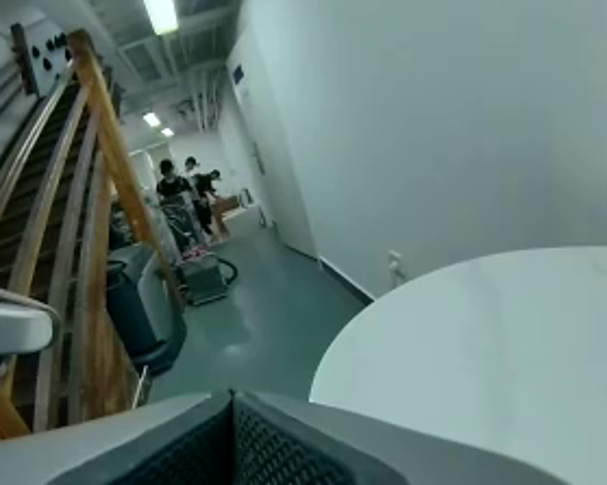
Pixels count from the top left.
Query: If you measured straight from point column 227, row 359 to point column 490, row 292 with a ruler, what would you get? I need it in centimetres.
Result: It's about 157.4 cm.
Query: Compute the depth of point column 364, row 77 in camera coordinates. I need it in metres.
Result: It's about 1.145 m away.
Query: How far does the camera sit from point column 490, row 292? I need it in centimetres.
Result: It's roughly 46.1 cm from the lens.
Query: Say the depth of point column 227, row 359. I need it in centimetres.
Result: Around 174.8 cm.
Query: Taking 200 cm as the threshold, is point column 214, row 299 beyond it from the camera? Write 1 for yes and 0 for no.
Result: 1
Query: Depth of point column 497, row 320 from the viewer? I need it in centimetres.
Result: 40.0 cm, roughly.
